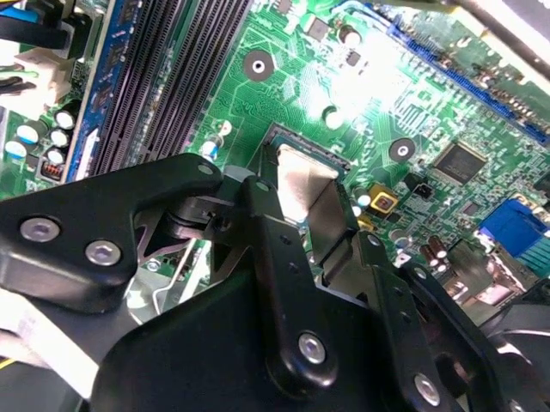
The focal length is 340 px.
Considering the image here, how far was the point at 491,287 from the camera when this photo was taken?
163mm

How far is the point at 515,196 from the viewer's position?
0.563ft

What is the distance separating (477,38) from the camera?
0.215 ft

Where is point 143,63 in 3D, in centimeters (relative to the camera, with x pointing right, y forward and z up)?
(-4.9, 12.6, 5.2)

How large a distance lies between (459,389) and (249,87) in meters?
0.123

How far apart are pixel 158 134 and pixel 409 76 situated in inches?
4.20

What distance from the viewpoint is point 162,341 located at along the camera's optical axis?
0.058 metres

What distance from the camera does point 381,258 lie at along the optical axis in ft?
0.377

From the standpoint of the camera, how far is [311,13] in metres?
0.123

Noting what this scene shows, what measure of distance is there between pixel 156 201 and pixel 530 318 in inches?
5.89

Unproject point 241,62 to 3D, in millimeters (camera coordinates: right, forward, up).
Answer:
(-13, 132, 55)

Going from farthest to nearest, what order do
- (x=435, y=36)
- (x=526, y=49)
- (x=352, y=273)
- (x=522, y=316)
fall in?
(x=522, y=316) → (x=352, y=273) → (x=435, y=36) → (x=526, y=49)

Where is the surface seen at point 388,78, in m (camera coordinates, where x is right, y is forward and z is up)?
(0.046, 0.138, 0.051)

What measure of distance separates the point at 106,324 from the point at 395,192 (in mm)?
143

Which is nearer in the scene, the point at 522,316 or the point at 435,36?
the point at 435,36

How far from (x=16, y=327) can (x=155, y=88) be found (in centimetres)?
10.0

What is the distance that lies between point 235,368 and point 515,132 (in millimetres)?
163

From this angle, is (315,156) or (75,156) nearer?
(75,156)

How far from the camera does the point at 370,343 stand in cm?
8.1

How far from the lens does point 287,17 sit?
0.124 meters

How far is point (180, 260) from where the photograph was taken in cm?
17.5

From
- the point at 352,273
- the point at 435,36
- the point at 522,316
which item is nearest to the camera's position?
the point at 435,36

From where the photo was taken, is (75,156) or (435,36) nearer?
(435,36)
